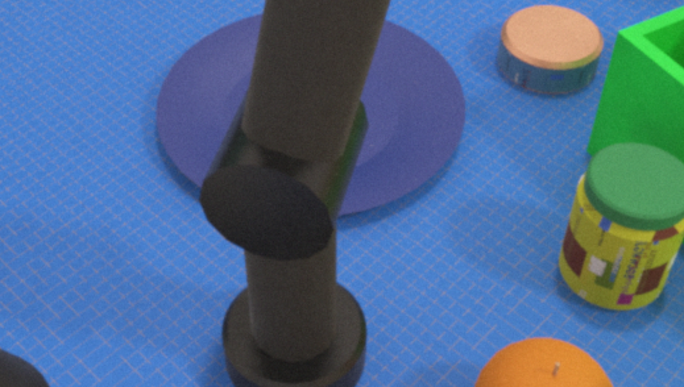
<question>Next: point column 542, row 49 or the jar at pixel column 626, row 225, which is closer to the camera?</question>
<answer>jar at pixel column 626, row 225</answer>
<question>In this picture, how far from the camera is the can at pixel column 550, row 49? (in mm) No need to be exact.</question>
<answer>816</answer>
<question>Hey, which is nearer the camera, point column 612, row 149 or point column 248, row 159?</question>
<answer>point column 248, row 159</answer>
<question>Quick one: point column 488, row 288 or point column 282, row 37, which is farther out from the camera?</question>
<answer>point column 488, row 288</answer>
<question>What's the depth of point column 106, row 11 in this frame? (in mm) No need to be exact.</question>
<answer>905</answer>
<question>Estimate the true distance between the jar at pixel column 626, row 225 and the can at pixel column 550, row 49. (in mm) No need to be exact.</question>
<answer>241</answer>
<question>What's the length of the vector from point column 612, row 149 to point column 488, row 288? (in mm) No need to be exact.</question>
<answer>129</answer>
